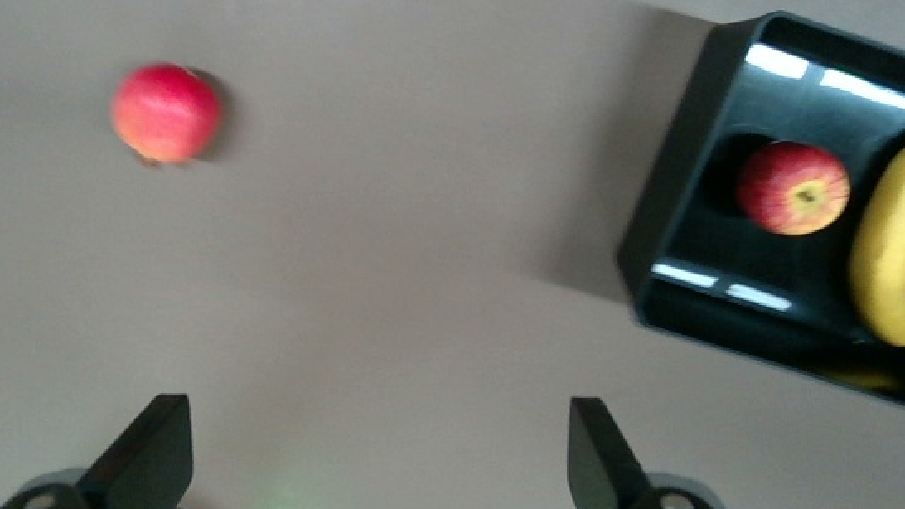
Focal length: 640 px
Prompt: The apple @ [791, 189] stays put; if you carried the plain red pomegranate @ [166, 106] there, would you move it right or left across the image?
Response: Right

Prompt: To land on the plain red pomegranate, should the apple move up or down on screen?
Response: Up

